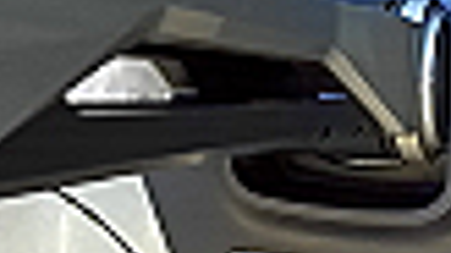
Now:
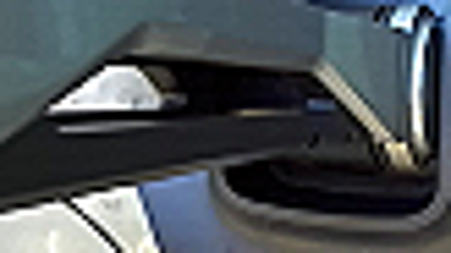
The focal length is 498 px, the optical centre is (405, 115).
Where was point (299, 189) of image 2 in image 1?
[308, 184]
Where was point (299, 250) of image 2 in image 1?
[307, 244]
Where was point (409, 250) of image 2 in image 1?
[419, 244]
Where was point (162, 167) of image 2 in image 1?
[180, 148]
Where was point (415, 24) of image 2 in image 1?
[426, 16]
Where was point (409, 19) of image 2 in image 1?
[420, 9]
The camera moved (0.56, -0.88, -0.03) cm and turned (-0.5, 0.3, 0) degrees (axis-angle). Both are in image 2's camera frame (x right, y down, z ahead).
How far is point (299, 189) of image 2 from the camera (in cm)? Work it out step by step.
In image 1: (308, 184)
Lens distortion: small
With the camera's turn undone = (308, 184) rotated by (0.5, -0.3, 0) degrees = (305, 180)
Disparity in y = 180 - 189 = -9 px, too small to triangulate
Estimated depth ~ 45.7 cm
